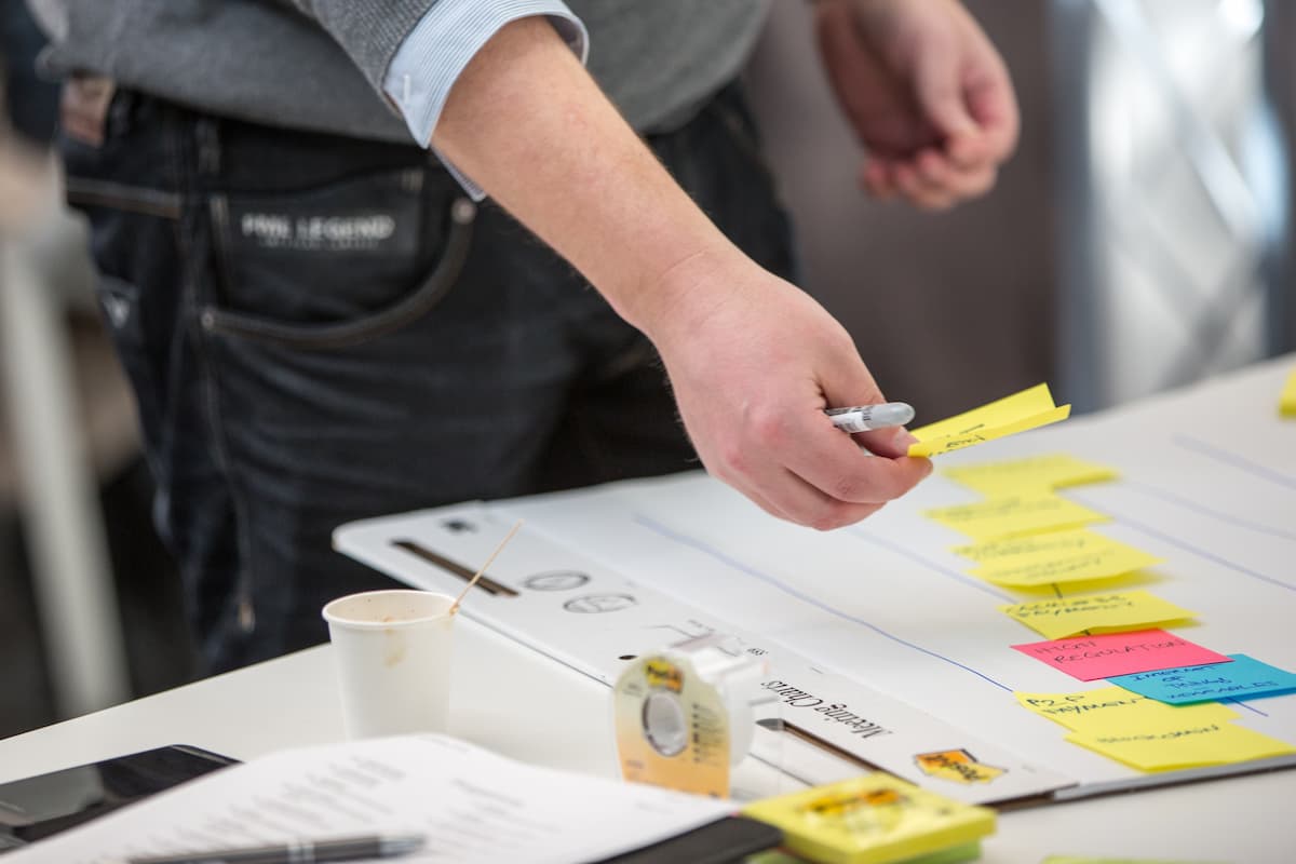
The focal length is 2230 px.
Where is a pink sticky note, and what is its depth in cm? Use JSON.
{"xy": [1119, 653], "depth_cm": 132.1}
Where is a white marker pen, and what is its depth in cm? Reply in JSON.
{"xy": [869, 416], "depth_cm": 125.8}
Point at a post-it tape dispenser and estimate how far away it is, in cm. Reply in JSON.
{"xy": [691, 714], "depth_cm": 112.5}
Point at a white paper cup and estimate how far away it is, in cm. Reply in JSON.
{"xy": [391, 661], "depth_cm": 120.2}
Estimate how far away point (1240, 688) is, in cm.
126.3
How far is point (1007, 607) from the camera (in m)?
1.407
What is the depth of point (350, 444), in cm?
174.7
